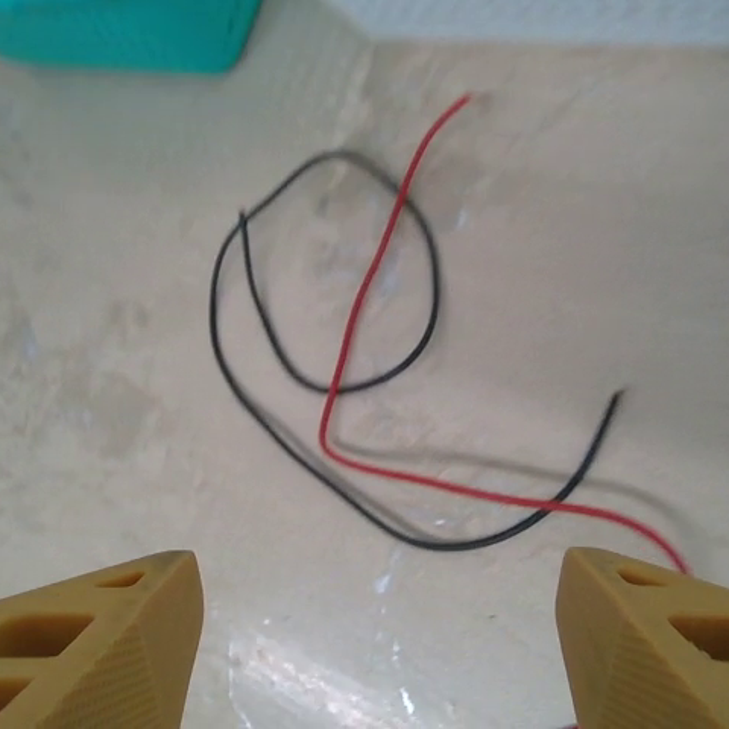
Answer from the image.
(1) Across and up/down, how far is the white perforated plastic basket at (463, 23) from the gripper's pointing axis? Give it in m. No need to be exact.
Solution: It's 0.04 m right and 0.09 m up in the gripper's frame.
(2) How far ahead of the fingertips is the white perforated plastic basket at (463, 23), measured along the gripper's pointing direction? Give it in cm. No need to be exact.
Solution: Approx. 23 cm.
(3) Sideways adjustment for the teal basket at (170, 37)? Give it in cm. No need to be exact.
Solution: 11 cm left, roughly.
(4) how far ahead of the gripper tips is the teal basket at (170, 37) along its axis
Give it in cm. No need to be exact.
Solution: 27 cm forward.
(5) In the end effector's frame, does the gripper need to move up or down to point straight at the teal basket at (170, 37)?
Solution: In the gripper's own frame, the vertical direction toward the teal basket at (170, 37) is up.
